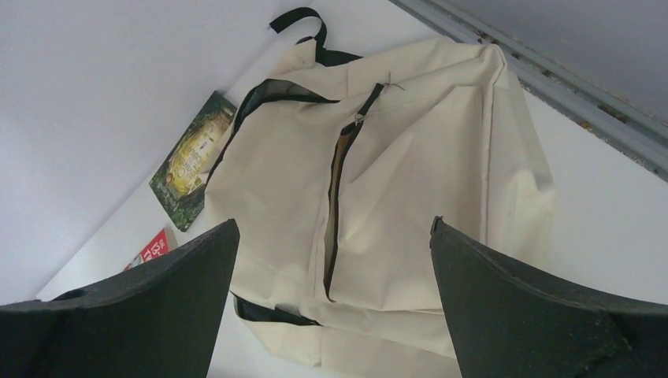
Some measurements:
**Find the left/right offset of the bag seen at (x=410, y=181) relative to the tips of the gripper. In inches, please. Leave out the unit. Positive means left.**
-3.1

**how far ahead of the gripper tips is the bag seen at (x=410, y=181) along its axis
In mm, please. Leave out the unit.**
147

